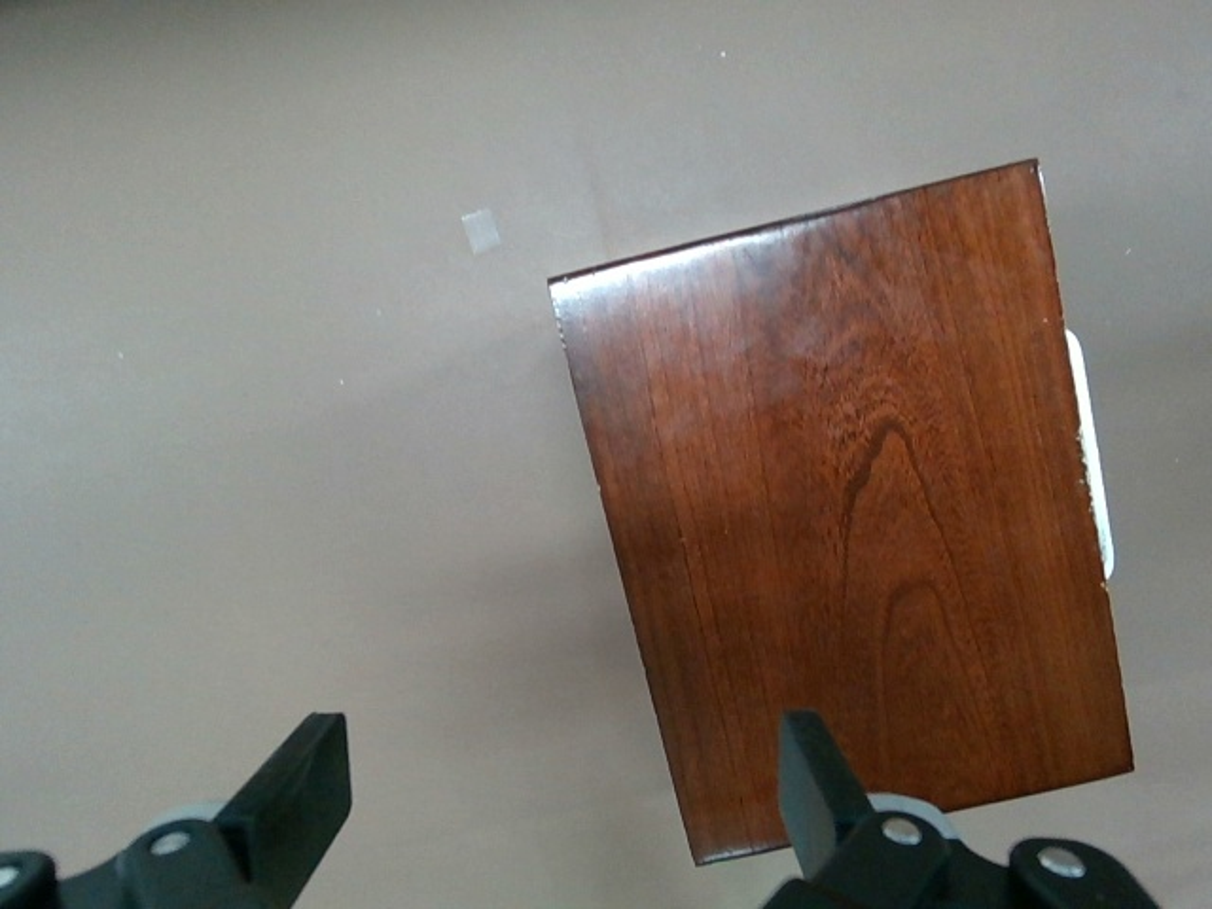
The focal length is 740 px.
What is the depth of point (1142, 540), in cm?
60.2
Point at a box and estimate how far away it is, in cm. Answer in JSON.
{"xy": [851, 493], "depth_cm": 39.2}
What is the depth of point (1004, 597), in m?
0.40
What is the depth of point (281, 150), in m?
0.57
